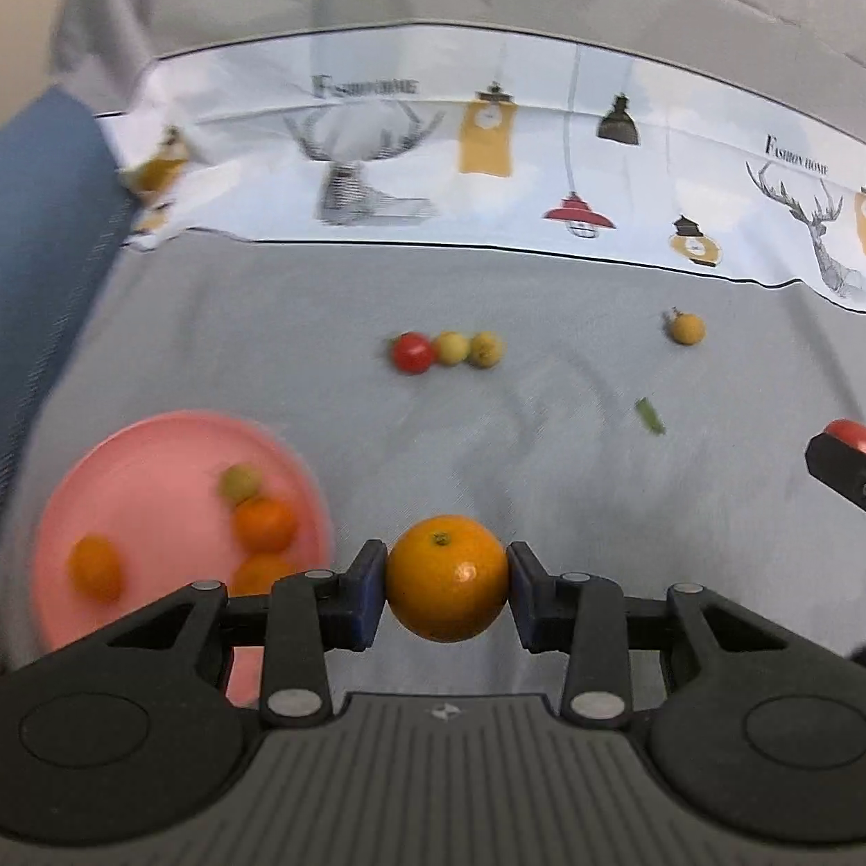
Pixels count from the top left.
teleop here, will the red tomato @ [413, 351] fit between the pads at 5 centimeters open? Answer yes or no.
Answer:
Yes.
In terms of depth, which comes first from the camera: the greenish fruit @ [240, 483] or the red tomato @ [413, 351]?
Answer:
greenish fruit
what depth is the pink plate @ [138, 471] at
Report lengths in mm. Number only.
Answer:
299
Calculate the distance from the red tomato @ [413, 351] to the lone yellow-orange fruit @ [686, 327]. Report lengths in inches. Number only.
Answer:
9.6
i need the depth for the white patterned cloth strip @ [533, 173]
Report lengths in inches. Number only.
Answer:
20.9
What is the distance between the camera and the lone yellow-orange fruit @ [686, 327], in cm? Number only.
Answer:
41.9
